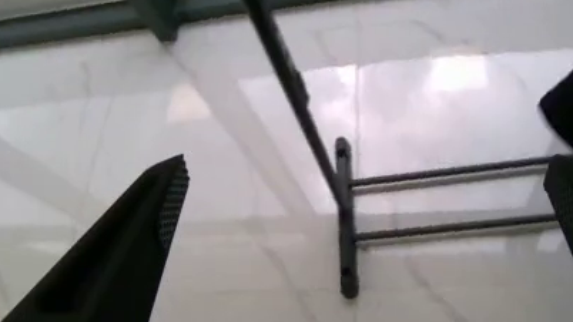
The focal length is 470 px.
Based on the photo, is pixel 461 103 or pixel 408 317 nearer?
pixel 408 317

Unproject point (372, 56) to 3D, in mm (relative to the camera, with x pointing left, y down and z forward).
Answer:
(-240, -290, 1286)

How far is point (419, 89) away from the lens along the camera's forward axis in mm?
1202

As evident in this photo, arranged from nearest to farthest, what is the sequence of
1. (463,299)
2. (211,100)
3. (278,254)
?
(463,299), (278,254), (211,100)

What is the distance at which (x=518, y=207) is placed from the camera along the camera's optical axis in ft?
3.279

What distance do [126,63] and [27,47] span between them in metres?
0.406

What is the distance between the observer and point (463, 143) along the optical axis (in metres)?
1.101

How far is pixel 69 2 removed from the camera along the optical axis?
1.531 metres

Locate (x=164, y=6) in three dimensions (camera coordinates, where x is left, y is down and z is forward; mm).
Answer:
(360, -462, 1446)

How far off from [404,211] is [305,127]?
0.427 m

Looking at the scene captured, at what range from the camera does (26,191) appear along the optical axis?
4.584 feet

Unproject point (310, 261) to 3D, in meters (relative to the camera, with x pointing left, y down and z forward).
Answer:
(-0.056, 0.235, 1.085)

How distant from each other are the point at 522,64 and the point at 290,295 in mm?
817

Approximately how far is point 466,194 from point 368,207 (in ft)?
0.754

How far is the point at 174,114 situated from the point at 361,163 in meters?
0.573

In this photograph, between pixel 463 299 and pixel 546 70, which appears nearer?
pixel 463 299

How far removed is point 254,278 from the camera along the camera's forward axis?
110.2 cm

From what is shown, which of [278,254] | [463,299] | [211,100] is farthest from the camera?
[211,100]

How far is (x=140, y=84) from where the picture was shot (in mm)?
1464

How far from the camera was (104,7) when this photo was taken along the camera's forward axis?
5.015 feet

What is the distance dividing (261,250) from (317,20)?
2.301 ft

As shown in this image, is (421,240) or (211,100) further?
(211,100)

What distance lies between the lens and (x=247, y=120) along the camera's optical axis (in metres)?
1.310
